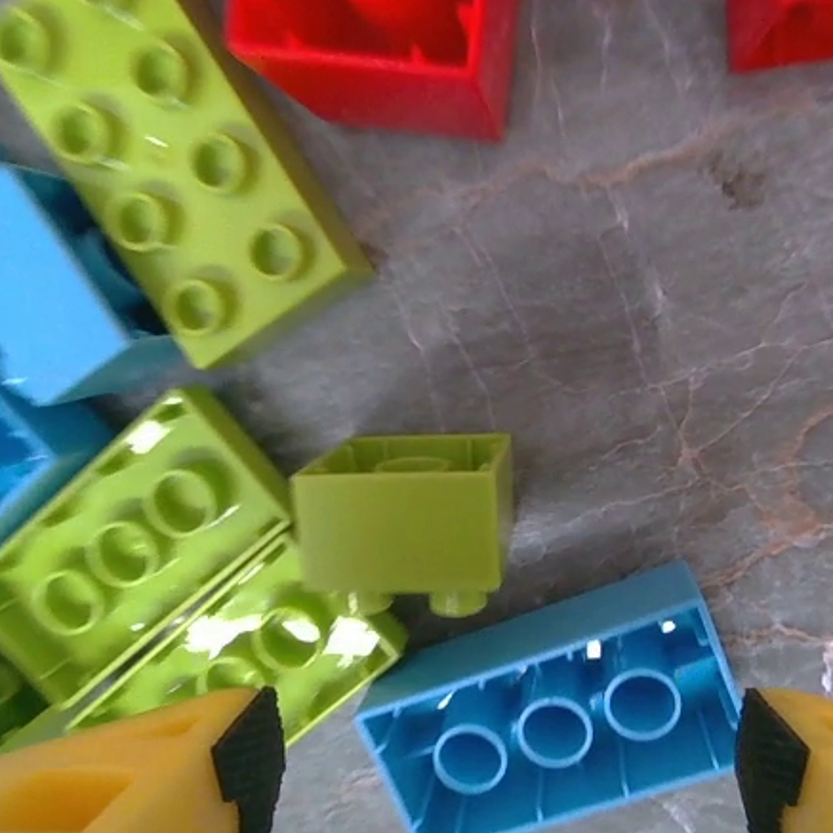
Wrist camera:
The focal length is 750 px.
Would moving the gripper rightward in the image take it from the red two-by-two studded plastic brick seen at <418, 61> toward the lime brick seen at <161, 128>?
no
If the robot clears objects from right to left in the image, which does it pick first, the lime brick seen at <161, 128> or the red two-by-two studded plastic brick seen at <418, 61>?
the red two-by-two studded plastic brick
